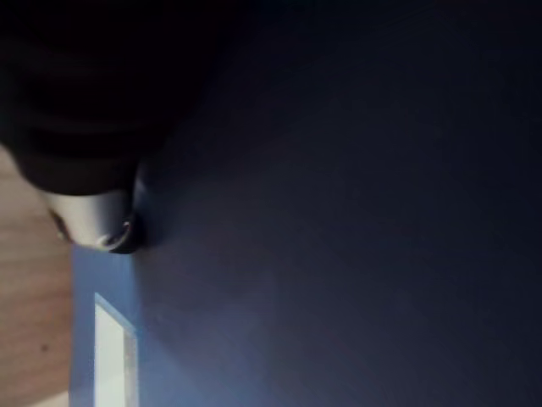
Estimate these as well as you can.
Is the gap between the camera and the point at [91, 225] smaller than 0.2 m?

Yes

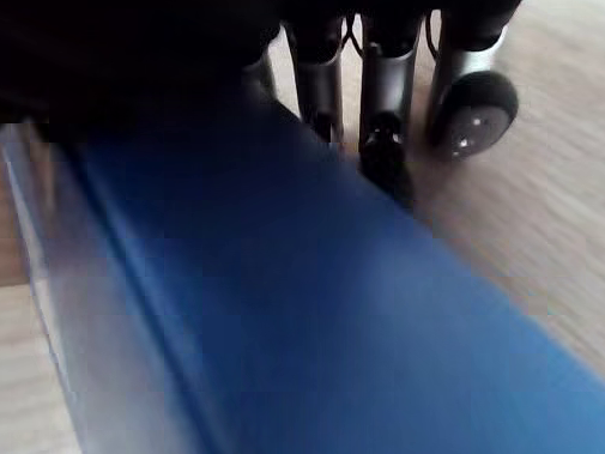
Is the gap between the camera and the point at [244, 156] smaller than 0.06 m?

No

